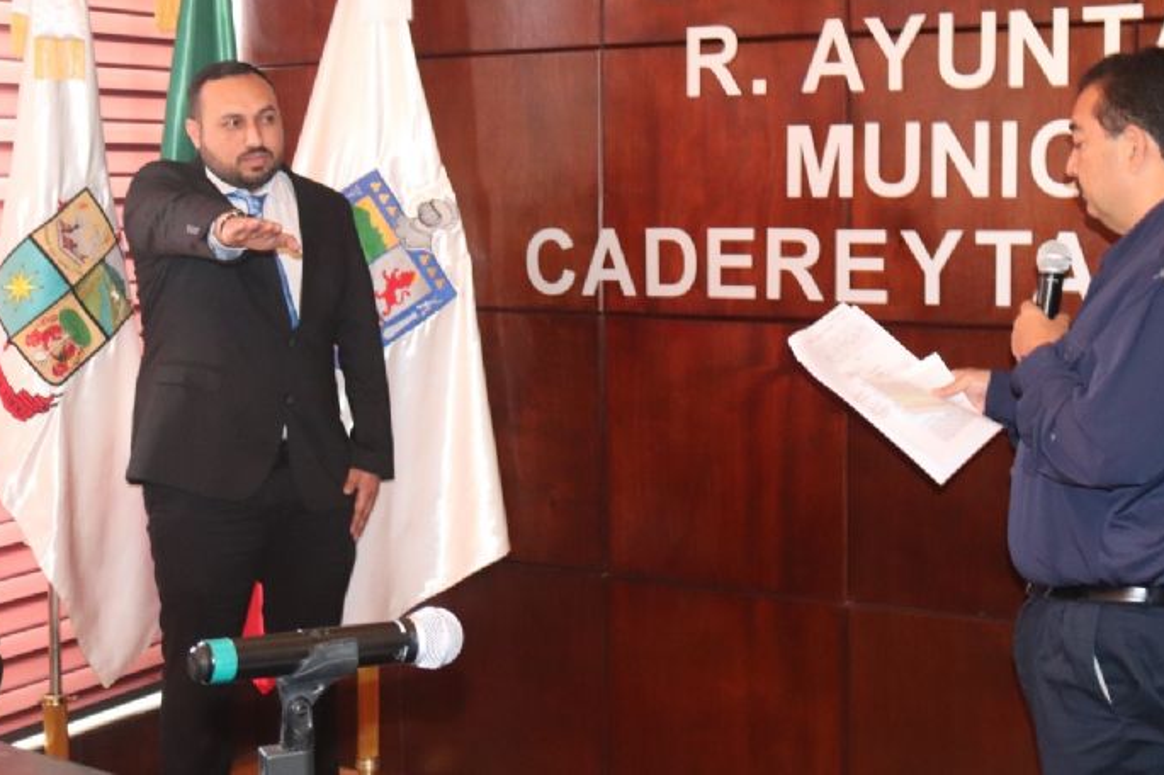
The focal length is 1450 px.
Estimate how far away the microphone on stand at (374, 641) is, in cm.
147.3
